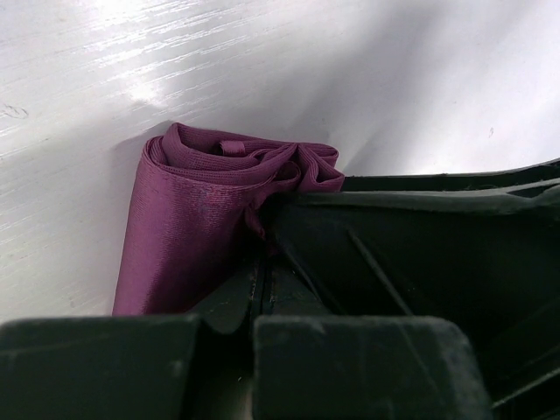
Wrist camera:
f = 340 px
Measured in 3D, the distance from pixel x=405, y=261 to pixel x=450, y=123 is 5.5 inches.
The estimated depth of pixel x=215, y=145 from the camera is 4.5 inches.
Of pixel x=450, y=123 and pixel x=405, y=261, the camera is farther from pixel x=450, y=123.
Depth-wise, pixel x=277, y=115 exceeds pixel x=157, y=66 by 1.2 inches.
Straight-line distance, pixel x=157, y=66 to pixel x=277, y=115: 1.8 inches.
